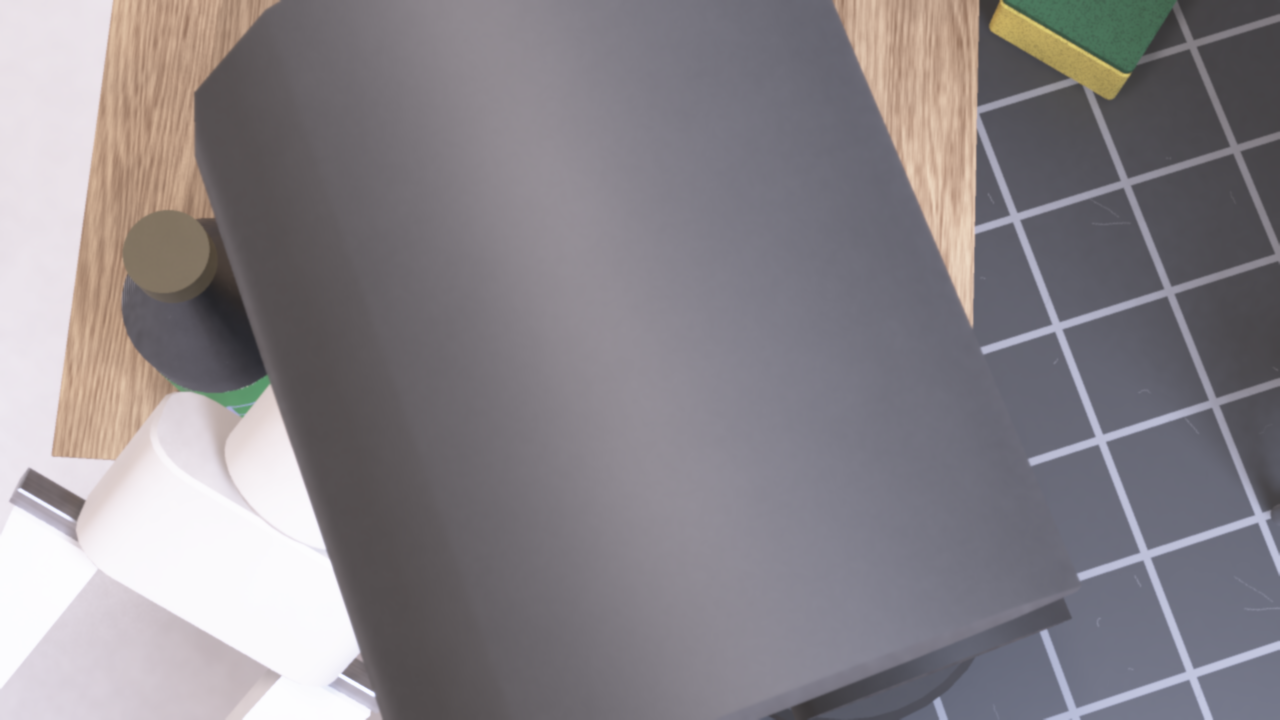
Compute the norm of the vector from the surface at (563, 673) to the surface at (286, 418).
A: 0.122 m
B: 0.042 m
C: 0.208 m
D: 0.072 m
D

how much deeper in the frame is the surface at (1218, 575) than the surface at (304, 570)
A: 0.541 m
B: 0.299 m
B

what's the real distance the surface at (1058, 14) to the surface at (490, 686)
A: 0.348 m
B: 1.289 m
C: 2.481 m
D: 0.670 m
D

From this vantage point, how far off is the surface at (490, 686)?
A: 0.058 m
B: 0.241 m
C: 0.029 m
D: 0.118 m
B

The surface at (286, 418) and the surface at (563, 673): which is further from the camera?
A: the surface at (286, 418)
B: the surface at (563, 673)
A

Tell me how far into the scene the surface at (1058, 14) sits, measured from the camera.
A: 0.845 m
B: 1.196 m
A

